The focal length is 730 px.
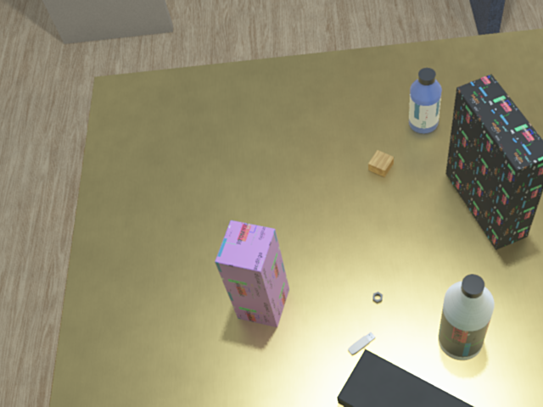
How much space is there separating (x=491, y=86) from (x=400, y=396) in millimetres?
478

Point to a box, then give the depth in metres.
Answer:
(496, 161), 1.053 metres

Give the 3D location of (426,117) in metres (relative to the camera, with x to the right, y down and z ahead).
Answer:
(0.277, -0.154, 1.298)

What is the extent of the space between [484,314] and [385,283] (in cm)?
22.7

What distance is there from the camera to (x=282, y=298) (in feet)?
3.801

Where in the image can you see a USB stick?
(361,343)

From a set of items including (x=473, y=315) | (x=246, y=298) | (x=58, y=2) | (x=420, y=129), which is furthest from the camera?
(x=58, y=2)

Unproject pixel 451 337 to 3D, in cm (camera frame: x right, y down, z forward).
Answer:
(25.9, 19.2, 104.0)

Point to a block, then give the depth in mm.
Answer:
(381, 163), 1288 mm

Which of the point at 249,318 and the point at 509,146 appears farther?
the point at 249,318

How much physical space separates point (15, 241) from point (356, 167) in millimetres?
1325

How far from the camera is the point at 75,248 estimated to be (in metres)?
1.297

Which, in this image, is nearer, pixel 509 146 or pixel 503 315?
pixel 509 146

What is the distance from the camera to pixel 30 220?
7.458 feet

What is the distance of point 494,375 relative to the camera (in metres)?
1.078

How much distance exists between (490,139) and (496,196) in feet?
0.337

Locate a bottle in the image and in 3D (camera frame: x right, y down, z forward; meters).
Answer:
[465,318], at (0.263, 0.156, 0.983)

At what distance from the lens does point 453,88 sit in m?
1.385

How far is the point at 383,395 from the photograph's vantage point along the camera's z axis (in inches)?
41.49

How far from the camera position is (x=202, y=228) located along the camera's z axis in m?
1.285

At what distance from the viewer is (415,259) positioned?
120.0 cm
